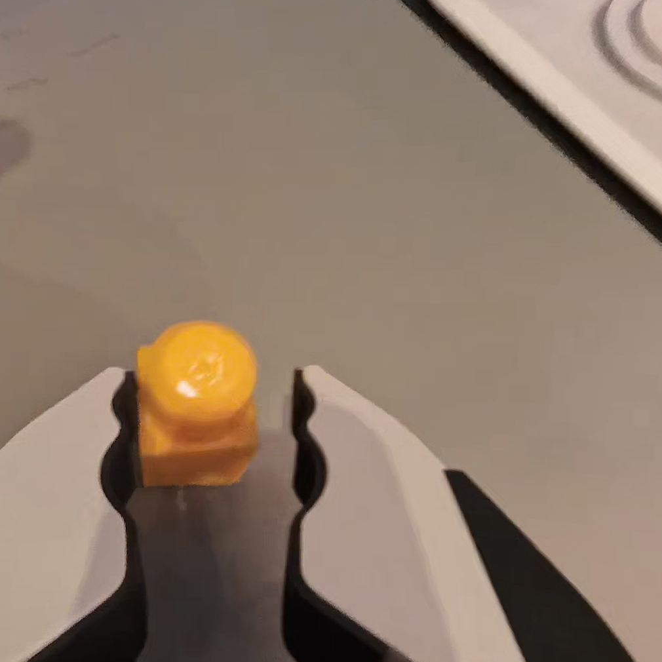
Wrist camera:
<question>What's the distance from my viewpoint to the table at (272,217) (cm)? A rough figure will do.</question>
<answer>22</answer>
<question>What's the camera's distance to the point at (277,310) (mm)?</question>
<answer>201</answer>
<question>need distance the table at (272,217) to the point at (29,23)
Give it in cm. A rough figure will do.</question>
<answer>16</answer>
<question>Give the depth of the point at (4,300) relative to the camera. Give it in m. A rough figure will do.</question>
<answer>0.18</answer>
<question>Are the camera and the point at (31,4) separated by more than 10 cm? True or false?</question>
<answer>True</answer>
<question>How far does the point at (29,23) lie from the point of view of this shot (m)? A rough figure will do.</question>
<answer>0.25</answer>
